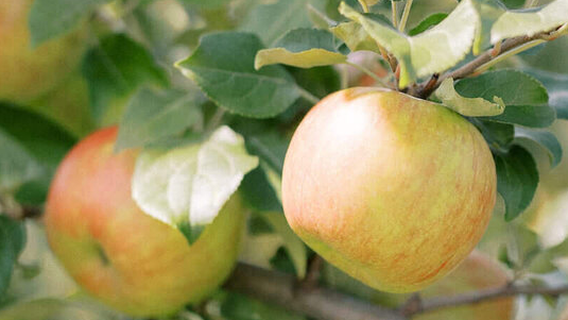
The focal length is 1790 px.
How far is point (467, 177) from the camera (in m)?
0.61
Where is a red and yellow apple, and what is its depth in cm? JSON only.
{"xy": [389, 187], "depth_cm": 60.3}
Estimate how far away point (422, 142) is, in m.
0.60
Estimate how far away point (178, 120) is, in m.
0.74
